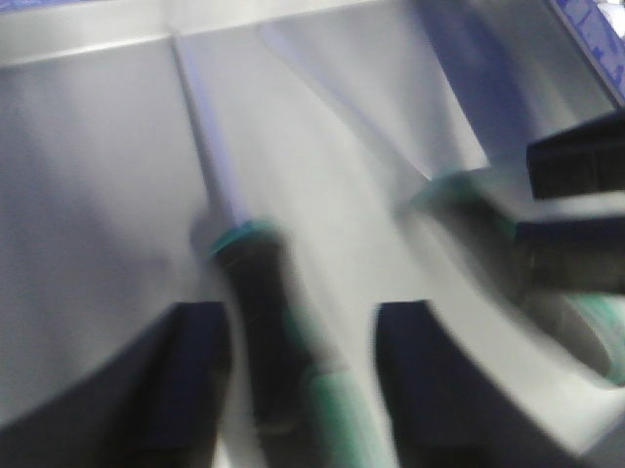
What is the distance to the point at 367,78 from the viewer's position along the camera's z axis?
0.240m

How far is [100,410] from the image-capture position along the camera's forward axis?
0.227 feet

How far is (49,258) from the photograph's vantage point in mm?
166

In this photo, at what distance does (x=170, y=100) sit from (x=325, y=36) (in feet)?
0.288

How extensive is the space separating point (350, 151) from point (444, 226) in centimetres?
5.5

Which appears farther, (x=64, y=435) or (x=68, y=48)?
(x=68, y=48)

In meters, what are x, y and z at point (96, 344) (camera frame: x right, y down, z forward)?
(-0.069, 0.044, 0.162)

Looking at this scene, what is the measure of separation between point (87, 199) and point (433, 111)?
0.169 meters

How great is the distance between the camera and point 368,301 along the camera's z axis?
200 millimetres

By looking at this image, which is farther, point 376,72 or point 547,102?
point 547,102

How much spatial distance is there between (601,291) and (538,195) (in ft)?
0.170

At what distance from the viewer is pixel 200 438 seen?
0.247ft

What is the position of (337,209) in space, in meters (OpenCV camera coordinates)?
(0.015, -0.002, 0.210)

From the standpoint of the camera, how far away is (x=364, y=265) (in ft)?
0.673

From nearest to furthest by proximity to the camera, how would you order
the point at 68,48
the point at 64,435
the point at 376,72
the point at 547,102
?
the point at 64,435, the point at 68,48, the point at 376,72, the point at 547,102

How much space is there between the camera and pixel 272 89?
0.721ft

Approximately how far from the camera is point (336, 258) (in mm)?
202

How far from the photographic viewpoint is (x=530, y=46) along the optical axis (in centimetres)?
28.5

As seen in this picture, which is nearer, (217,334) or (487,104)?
(217,334)

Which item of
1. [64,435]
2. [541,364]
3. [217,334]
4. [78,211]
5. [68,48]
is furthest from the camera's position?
[541,364]

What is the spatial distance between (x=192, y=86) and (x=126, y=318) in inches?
3.97

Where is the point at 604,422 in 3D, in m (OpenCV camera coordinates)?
(0.137, 0.096, 0.220)
